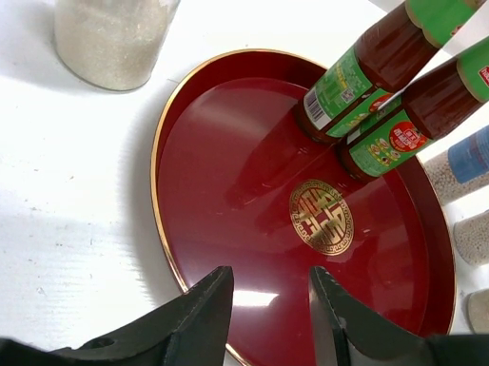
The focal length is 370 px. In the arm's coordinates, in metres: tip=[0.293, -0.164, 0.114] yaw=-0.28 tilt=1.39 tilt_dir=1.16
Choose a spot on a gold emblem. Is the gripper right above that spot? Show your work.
Gold emblem: pixel (321, 216)
Spot straight below the gripper: (180, 323)
Error right in the picture ≈ 0.109 m
Error up in the picture ≈ 0.105 m
Picture right, in the arm's axes = (cos(yaw), sin(yaw)) = (cos(-0.28), sin(-0.28)) = (0.961, -0.276)
Picture up, in the arm's axes = (-sin(yaw), cos(yaw)) = (0.276, 0.961)
Move = error right * picture right + error up * picture up = 0.109 * (0.961, -0.276) + 0.105 * (0.276, 0.961) = (0.134, 0.071) m
Target = tip + move = (0.293, -0.164) + (0.134, 0.071) = (0.427, -0.093) m
Length of the move = sqrt(0.134^2 + 0.071^2) = 0.152 m
Lined up (within 0.02 m)? 0.152 >= 0.02, so no
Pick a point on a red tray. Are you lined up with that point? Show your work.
Red tray: pixel (255, 199)
Spot straight below the gripper: (180, 323)
Error right in the picture ≈ 0.045 m
Error up in the picture ≈ 0.100 m
Picture right, in the arm's axes = (cos(yaw), sin(yaw)) = (cos(-0.28), sin(-0.28)) = (0.961, -0.276)
Picture up, in the arm's axes = (-sin(yaw), cos(yaw)) = (0.276, 0.961)
Move = error right * picture right + error up * picture up = 0.045 * (0.961, -0.276) + 0.100 * (0.276, 0.961) = (0.071, 0.084) m
Target = tip + move = (0.293, -0.164) + (0.071, 0.084) = (0.364, -0.080) m
Length of the move = sqrt(0.071^2 + 0.084^2) = 0.110 m
Lined up (within 0.02 m)? 0.110 >= 0.02, so no
